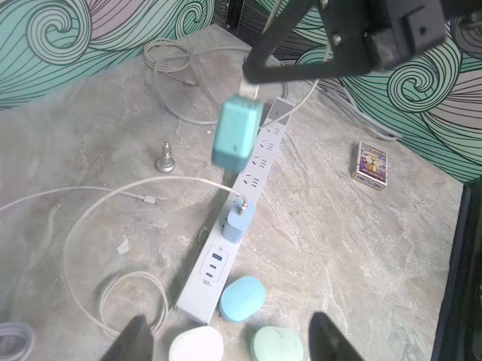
Please estimate how far the teal charger near (237, 122) lies ahead of the gripper tips along its pointing axis.
[A] 10.9 centimetres [B] 5.9 centimetres
A
Which side of the fingers is the teal charger near (237, 122) on, and how far over?
0.6 centimetres to the right.
How far vertically does the teal charger near (237, 122) sit from the gripper's forward line, in the gripper's own frame?
[A] 3.3 centimetres down [B] 3.3 centimetres up
B
